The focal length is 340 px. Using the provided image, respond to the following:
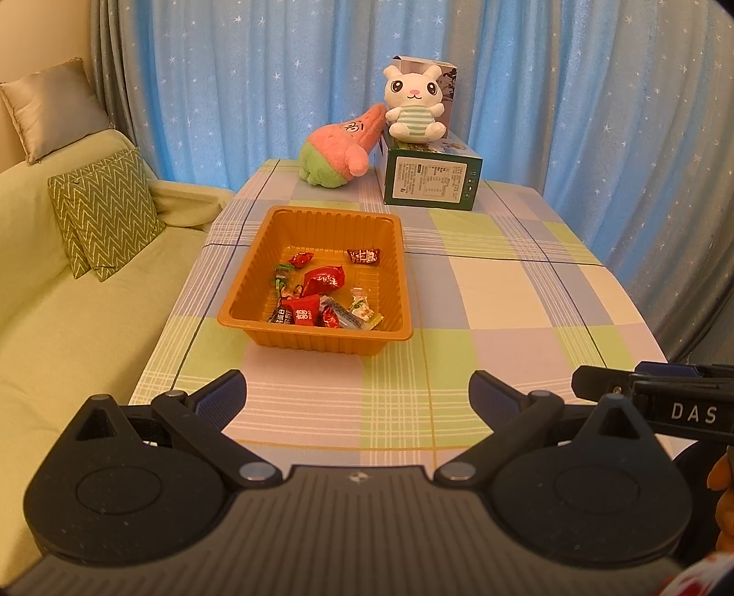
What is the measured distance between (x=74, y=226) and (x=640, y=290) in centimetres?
213.5

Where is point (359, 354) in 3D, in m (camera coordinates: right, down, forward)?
(0.002, 0.079, 0.418)

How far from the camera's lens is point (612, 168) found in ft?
2.624

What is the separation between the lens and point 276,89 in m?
0.964

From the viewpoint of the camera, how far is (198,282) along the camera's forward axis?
49.7 cm

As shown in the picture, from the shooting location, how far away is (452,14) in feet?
2.195

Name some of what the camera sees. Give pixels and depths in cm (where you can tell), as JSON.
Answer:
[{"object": "table", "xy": [500, 294], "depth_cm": 53.1}, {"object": "green box", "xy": [431, 181], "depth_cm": 69.6}, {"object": "orange tray", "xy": [275, 229], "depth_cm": 54.6}, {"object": "sofa", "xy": [55, 321]}, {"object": "white bunny plush", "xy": [413, 110], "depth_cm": 63.7}]

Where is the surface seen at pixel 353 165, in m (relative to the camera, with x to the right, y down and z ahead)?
(-0.009, -0.267, 0.702)

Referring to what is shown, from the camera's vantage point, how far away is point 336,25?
2.665 ft

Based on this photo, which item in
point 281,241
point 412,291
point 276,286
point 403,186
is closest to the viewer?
point 276,286

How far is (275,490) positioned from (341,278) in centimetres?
43.0

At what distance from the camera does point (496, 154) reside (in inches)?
38.52

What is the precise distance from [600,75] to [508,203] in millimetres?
549

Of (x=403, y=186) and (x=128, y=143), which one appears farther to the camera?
(x=128, y=143)

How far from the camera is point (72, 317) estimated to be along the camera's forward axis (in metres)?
0.816

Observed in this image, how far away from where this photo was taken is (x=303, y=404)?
36.1 cm

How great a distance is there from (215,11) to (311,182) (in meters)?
0.827

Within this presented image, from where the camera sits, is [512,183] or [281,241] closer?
[281,241]
